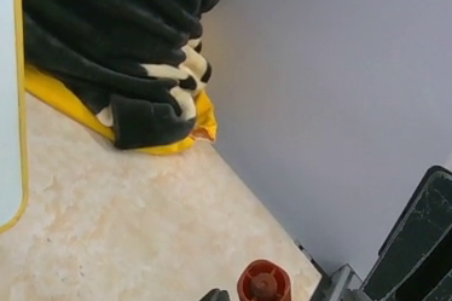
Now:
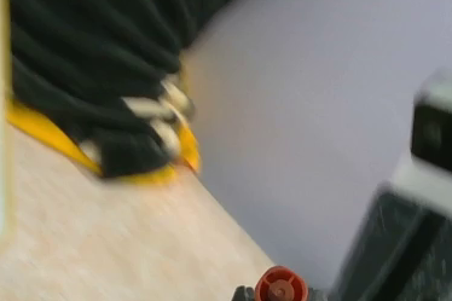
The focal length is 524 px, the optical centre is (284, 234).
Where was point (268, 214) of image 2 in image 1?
[286, 186]
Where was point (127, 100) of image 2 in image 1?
[146, 66]
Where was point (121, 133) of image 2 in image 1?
[139, 100]
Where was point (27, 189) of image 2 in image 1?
[41, 159]
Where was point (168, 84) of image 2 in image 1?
[188, 48]
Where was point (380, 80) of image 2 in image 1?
[410, 48]
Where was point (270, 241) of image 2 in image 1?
[287, 213]
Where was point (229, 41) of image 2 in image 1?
[250, 1]
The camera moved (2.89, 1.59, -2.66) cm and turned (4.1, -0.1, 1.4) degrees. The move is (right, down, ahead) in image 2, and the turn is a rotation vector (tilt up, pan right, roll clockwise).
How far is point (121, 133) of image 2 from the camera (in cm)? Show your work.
Match in image 1: (139, 100)
Lens distortion: small
Corrected for the turn = (139, 100) rotated by (-4.1, 0.1, -1.4) degrees = (139, 143)
Disparity in x = 139 - 121 = 18 px
Pixels from centre = 139 - 284 = -145 px
Depth = (focal length · move right - pixels from centre · move ahead) / disparity = (524 · 2.89 - (-145) · (-2.66)) / 18 = (1514.36 - 385.7) / 18 = 1128.66 / 18 = 62.7 cm
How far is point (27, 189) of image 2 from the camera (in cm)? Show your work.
Match in image 1: (41, 159)
Lens distortion: small
Corrected for the turn = (41, 159) rotated by (-4.1, 0.1, -1.4) degrees = (43, 203)
Disparity in x = 43 - 27 = 16 px
Pixels from centre = 43 - 284 = -241 px
Depth = (focal length · move right - pixels from centre · move ahead) / disparity = (524 · 2.89 - (-241) · (-2.66)) / 16 = (1514.36 - 641.06) / 16 = 873.3 / 16 = 54.6 cm
